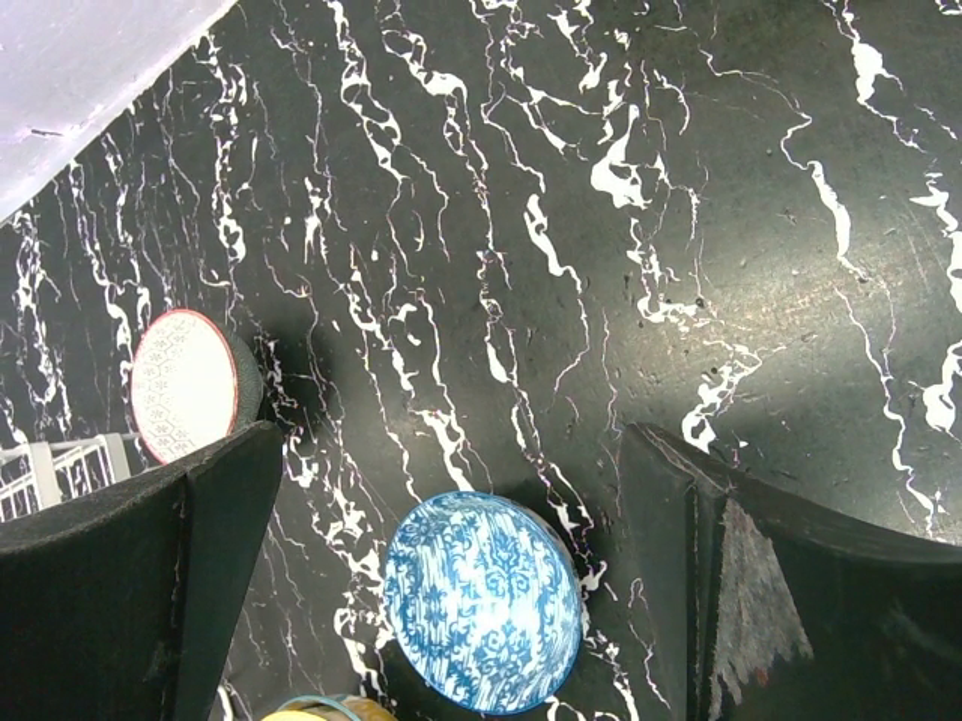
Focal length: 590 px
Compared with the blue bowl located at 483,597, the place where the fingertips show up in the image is higher.
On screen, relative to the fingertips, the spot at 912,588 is lower.
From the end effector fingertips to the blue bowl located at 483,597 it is 246 millimetres.
